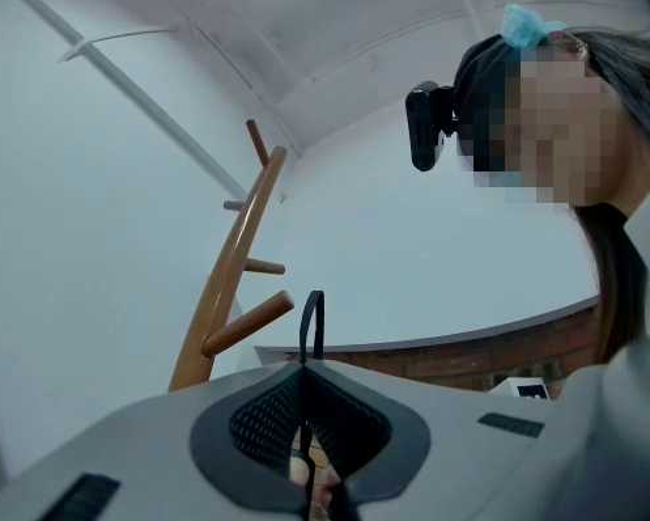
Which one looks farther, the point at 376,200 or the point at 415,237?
the point at 376,200

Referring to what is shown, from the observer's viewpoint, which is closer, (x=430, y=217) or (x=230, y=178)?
(x=430, y=217)

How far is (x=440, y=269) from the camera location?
1.618 ft

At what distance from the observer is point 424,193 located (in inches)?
26.46

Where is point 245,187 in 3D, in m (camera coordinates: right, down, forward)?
(-0.418, -0.395, 0.968)

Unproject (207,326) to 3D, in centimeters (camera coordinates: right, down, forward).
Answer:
(-10.0, 5.7, 14.5)

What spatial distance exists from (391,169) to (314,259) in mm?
544

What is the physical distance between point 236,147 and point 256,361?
1.11m

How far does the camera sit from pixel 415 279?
20.21 inches

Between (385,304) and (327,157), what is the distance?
3.838 ft

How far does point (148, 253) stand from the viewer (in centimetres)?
50.9

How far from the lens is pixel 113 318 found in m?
0.36

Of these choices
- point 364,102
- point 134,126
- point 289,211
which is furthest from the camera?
point 364,102

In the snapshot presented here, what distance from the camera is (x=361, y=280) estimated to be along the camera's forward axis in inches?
23.48

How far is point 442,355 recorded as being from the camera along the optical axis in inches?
18.61

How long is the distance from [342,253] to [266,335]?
1.315ft

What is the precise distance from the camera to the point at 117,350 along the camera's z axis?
1.129 feet
